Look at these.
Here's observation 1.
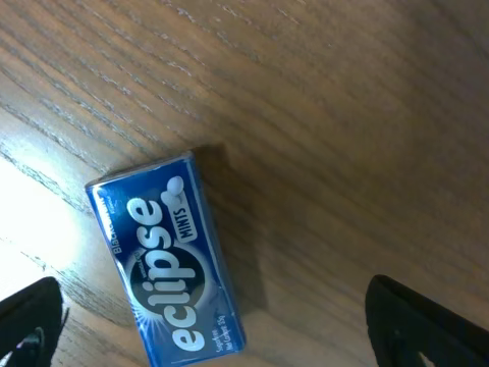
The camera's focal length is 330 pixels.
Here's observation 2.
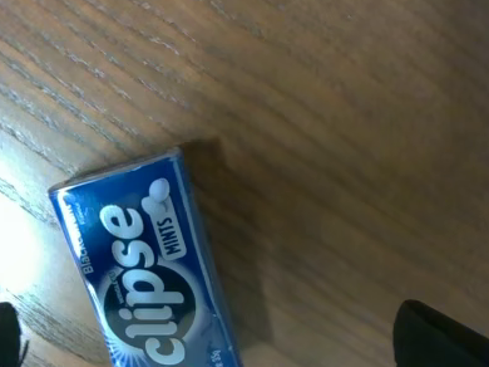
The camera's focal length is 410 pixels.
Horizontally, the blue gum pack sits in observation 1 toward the left.
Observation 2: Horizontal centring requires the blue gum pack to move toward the right.
